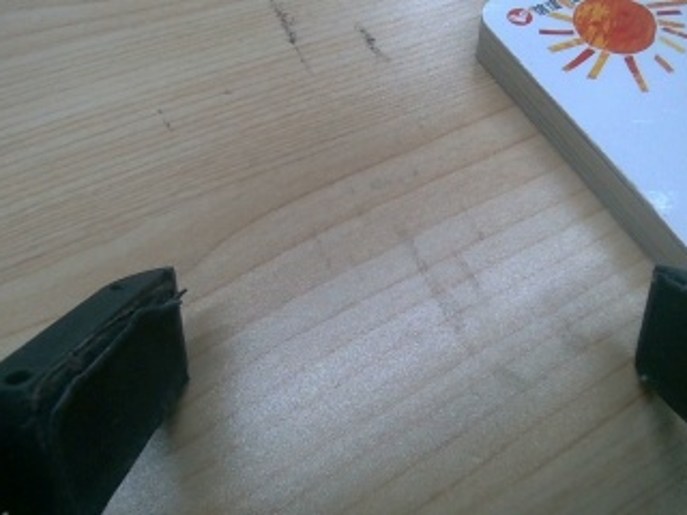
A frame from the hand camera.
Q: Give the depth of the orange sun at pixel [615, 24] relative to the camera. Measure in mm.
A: 122 mm
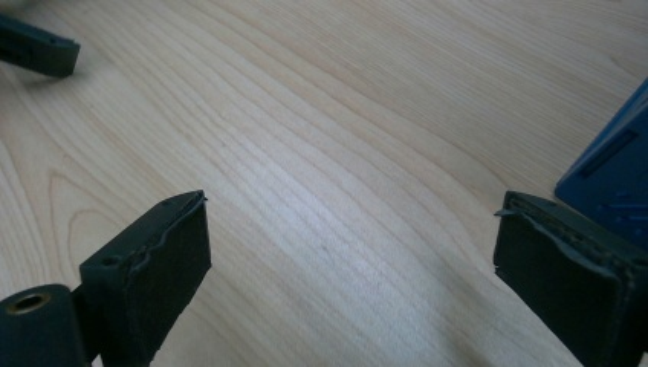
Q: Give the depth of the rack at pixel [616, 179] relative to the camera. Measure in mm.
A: 107 mm
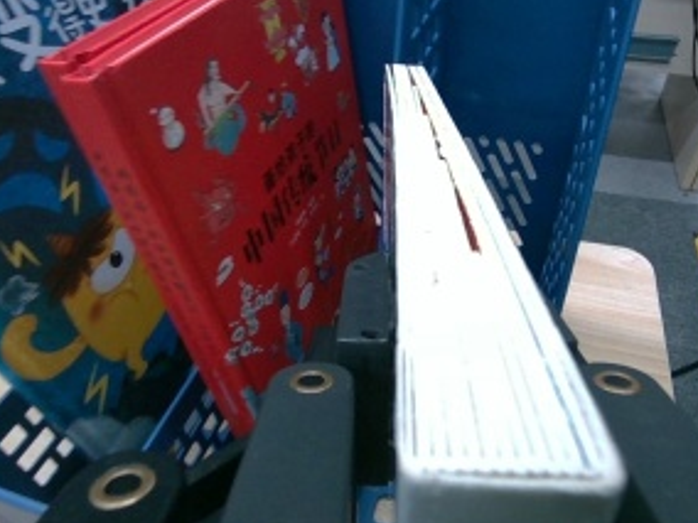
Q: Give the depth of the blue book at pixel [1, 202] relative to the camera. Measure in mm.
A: 224 mm
